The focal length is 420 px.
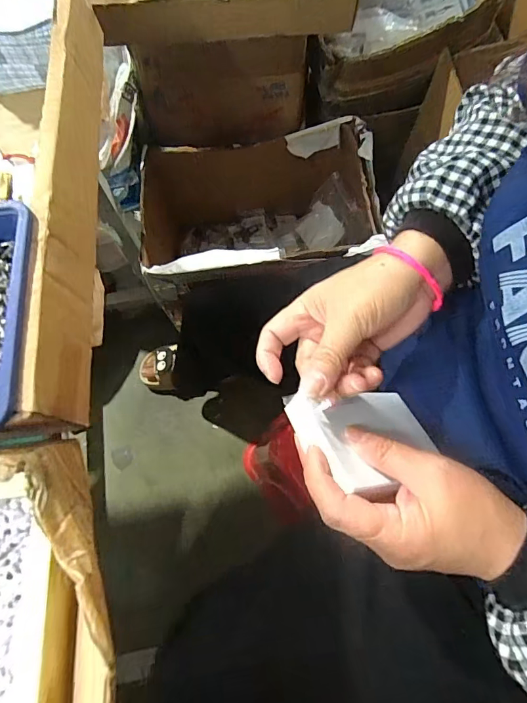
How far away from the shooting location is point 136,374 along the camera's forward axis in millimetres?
1029

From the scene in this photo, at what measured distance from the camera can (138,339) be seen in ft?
3.59

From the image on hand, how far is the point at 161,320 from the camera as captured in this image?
1085mm

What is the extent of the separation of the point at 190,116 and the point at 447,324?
2.086ft

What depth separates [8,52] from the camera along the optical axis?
278mm

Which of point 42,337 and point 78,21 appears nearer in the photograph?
point 42,337

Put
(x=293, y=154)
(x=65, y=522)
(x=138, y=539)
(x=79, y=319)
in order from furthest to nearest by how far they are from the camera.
(x=138, y=539) → (x=293, y=154) → (x=79, y=319) → (x=65, y=522)

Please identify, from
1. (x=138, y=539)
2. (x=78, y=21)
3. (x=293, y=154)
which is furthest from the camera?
(x=138, y=539)

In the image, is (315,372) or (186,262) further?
(186,262)

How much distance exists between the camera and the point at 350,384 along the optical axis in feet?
0.87

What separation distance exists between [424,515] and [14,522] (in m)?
0.21

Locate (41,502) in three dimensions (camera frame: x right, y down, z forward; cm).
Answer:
(-9.7, 6.4, 19.5)

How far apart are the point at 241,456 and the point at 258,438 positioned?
56 millimetres

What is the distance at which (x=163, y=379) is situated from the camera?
0.97m

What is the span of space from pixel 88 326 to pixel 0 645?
149 mm

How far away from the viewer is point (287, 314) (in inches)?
11.51

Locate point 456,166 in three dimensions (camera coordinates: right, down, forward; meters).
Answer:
(0.128, -0.124, 0.266)

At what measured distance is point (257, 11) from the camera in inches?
19.84

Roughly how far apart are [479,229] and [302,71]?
587 millimetres

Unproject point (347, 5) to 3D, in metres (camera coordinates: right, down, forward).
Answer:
(0.115, -0.473, 0.509)

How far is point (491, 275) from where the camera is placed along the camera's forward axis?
239 millimetres

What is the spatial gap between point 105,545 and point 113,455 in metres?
0.18

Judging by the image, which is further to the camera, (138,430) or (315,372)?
(138,430)
